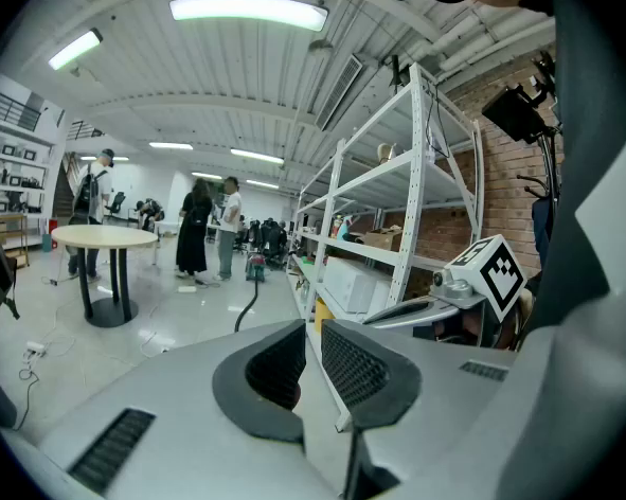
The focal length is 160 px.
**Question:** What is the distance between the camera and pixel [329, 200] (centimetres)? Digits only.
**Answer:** 146.0

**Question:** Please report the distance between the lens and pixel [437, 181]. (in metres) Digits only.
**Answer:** 0.681

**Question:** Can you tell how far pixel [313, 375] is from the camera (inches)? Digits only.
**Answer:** 43.7

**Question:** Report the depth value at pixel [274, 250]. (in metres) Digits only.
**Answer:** 3.839

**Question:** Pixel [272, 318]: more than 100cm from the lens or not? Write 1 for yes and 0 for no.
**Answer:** 1

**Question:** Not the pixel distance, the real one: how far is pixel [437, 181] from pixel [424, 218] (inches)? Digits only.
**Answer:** 21.4

